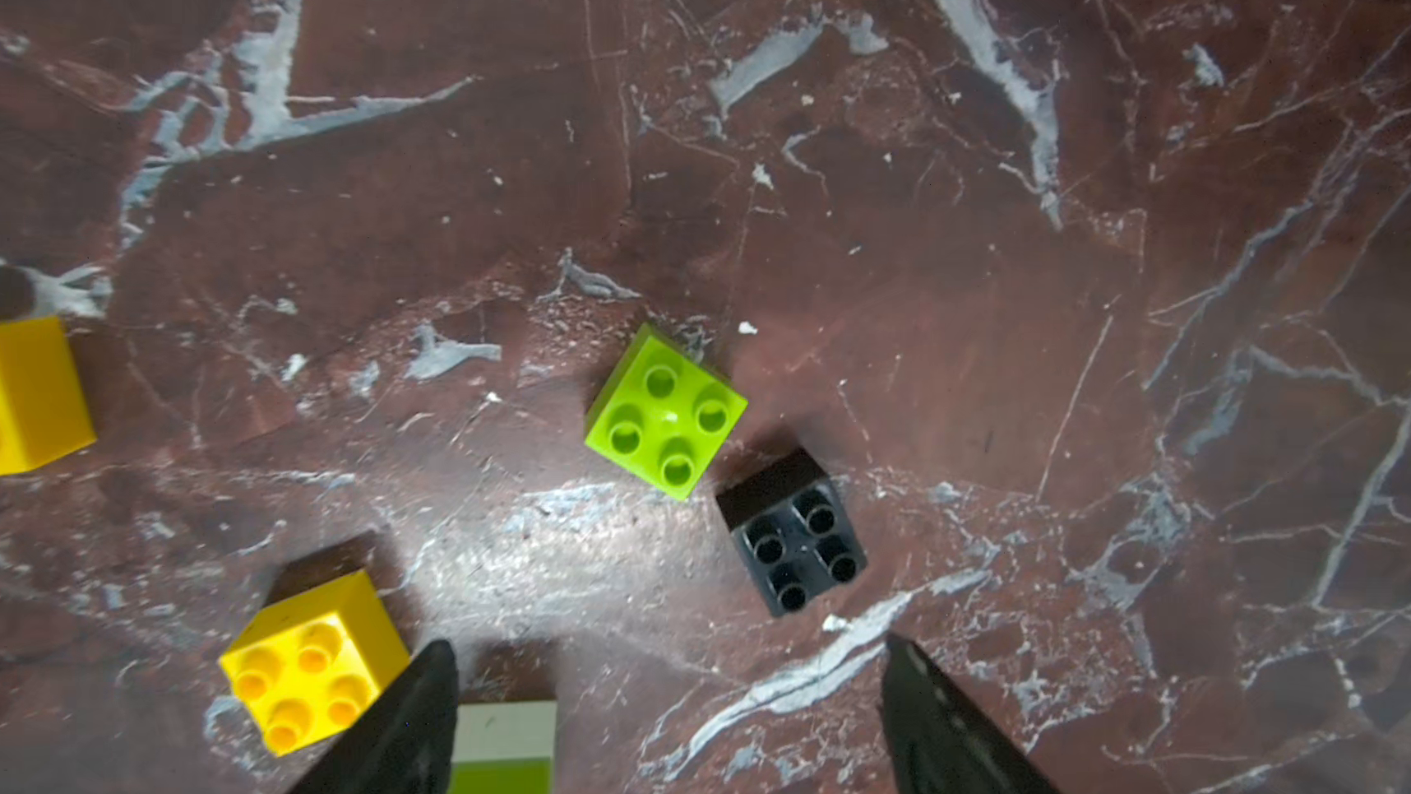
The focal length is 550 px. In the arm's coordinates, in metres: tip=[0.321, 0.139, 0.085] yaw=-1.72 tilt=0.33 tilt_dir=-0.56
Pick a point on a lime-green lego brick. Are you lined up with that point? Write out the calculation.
Lime-green lego brick: pixel (668, 412)
Going straight down, the gripper lands at: (640, 486)
Offset right in the image ≈ 0.006 m
Offset up in the image ≈ 0.027 m
Image right, in the arm's axes = (cos(yaw), sin(yaw)) = (cos(-1.72), sin(-1.72)) = (-0.149, -0.989)
Image up, in the arm's axes = (-sin(yaw), cos(yaw)) = (0.989, -0.149)
Move = offset right · image right + offset up · image up = 0.006 · (-0.149, -0.989) + 0.027 · (0.989, -0.149) = (0.026, -0.010) m
Goal = tip + move = (0.321, 0.139) + (0.026, -0.010) = (0.347, 0.129) m
Distance to move = √(0.026² + (-0.010)²) = 0.028 m
Lined up (within 0.02 m)? 0.028 ≥ 0.02, so no
